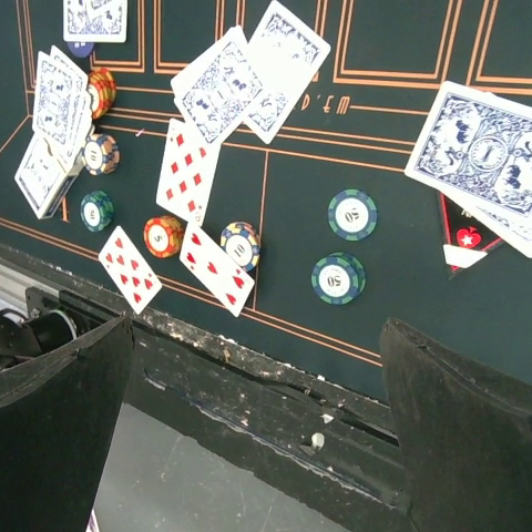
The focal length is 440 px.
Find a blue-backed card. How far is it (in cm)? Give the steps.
Location: (493, 152)
Edge pixels: (479, 206), (515, 104)
Apparent size = √((515 - 479)² + (206 - 104)²) = 108 px
Real size ≈ 6.3 cm
Depth = focal length × real size / apparent size = 440 × 6.3 / 108 = 25.7 cm
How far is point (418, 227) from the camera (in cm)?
31.5
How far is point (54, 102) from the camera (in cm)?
46.7
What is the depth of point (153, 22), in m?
0.393
